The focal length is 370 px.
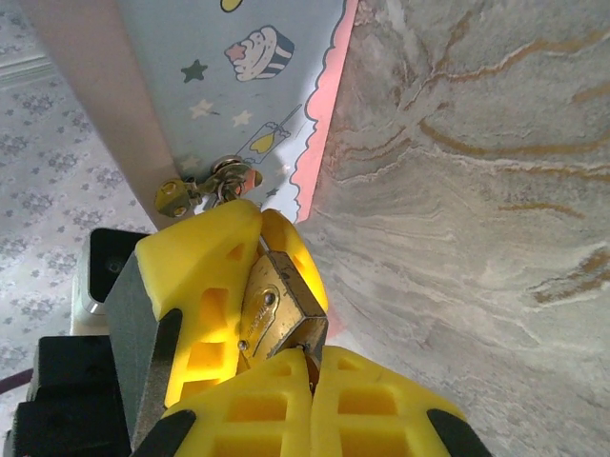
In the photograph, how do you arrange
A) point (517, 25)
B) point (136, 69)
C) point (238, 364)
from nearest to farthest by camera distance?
point (517, 25)
point (136, 69)
point (238, 364)

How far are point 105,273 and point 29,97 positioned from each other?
28.17 inches

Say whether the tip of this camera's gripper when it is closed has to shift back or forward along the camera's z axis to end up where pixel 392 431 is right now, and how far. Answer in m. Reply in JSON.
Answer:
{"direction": "back", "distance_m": 0.035}

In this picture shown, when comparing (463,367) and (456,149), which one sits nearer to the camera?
(456,149)

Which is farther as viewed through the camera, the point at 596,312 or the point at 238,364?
the point at 238,364

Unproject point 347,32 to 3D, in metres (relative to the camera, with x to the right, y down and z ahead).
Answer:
(0.012, -0.057, 0.108)

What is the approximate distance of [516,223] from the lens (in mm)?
81

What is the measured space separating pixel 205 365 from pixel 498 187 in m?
0.086

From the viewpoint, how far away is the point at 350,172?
0.475 ft

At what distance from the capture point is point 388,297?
16.0 cm

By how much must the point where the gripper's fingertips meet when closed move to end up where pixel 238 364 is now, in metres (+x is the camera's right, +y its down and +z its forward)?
(-0.021, 0.004, 0.015)

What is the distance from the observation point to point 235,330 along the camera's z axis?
106mm

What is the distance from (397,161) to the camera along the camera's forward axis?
0.368 feet

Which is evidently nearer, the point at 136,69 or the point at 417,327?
the point at 136,69

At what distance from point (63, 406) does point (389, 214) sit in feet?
0.403

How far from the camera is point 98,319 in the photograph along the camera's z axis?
0.161 m

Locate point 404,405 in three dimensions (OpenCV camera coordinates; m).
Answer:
(0.017, 0.031, 0.065)

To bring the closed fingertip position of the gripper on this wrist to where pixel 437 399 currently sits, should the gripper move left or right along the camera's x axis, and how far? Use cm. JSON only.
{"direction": "right", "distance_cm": 2.3}

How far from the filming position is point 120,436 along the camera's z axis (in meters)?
0.115

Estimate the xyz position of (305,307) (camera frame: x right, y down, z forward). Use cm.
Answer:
(0.0, 2.0, 9.2)

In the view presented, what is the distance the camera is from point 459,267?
4.16 inches

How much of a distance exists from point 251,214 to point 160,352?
0.043 m

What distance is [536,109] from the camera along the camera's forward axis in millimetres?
66

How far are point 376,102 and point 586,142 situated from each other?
0.060 meters

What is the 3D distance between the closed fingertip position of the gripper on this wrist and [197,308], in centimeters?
3.3

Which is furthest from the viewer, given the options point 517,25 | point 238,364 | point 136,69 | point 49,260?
point 49,260

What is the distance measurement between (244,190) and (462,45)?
0.091 meters
